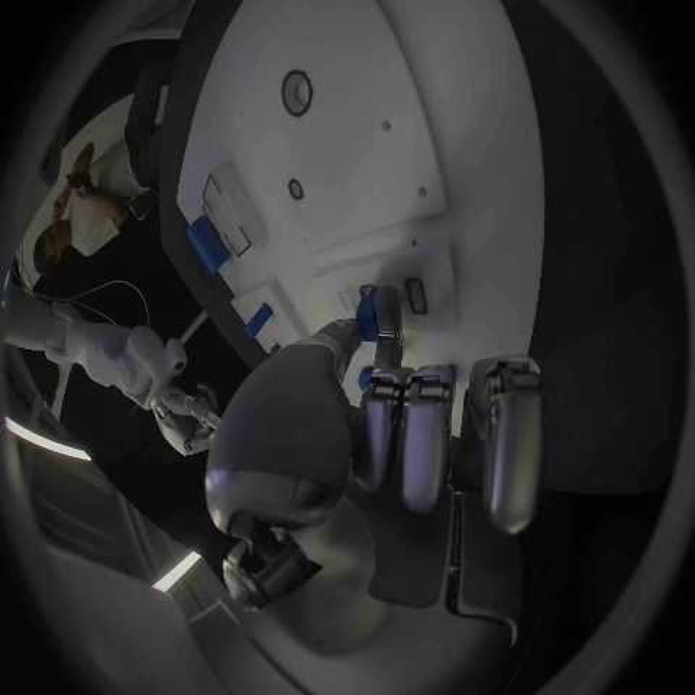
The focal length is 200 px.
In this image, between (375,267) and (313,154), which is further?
(375,267)

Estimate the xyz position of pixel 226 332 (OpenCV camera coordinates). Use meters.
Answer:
(-0.383, -0.042, 0.538)

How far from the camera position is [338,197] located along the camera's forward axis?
10.6 centimetres

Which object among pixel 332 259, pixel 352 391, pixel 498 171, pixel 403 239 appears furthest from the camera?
pixel 352 391

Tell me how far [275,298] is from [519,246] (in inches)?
8.83

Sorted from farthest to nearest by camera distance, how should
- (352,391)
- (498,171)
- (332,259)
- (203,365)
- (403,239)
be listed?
(203,365) → (352,391) → (332,259) → (403,239) → (498,171)

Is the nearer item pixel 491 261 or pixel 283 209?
pixel 491 261

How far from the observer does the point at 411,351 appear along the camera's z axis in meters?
0.175

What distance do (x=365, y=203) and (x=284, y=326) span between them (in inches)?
6.99

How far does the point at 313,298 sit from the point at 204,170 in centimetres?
17.7

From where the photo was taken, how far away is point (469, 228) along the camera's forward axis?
0.087 meters

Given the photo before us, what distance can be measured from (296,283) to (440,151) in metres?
0.164

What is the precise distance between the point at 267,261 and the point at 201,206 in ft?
0.412

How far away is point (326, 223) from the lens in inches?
4.85

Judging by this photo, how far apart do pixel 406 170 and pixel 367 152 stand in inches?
0.85

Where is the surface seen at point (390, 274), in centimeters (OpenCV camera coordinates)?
(2.6, -4.0, 12.5)

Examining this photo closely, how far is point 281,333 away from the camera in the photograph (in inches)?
10.41

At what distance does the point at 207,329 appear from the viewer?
1103 millimetres

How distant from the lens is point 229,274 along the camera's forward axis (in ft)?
0.861

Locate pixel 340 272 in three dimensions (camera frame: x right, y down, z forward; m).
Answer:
(-0.007, -0.047, 0.146)

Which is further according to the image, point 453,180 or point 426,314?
point 426,314

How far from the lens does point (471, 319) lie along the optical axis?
0.398ft

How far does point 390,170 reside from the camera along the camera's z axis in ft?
0.271
